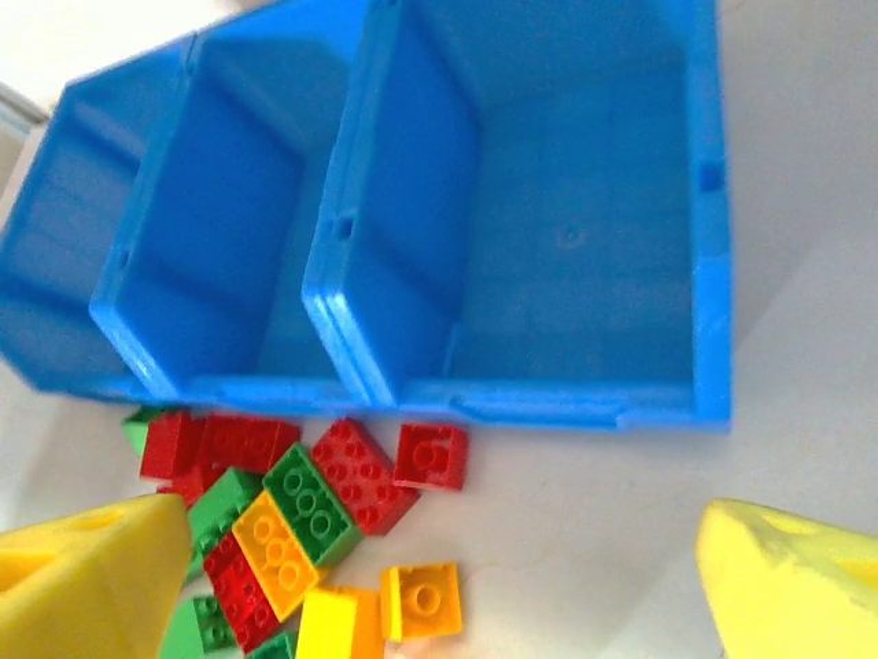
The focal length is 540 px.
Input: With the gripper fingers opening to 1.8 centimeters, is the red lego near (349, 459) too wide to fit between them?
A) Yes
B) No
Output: A
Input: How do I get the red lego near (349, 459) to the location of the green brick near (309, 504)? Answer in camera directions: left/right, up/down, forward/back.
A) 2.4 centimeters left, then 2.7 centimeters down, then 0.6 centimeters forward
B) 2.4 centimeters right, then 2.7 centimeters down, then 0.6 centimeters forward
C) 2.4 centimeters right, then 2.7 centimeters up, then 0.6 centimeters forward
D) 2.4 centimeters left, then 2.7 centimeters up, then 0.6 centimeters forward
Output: A
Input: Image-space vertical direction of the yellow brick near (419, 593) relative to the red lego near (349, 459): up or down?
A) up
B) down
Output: B
